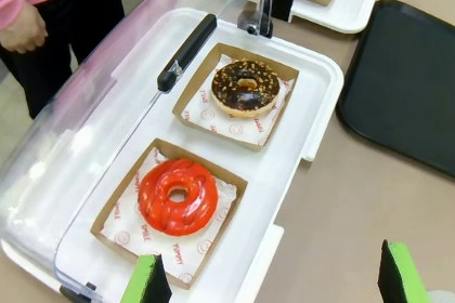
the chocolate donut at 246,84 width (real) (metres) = 0.09
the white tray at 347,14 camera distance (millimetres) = 664
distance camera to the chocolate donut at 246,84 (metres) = 0.53
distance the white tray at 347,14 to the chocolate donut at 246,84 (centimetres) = 27
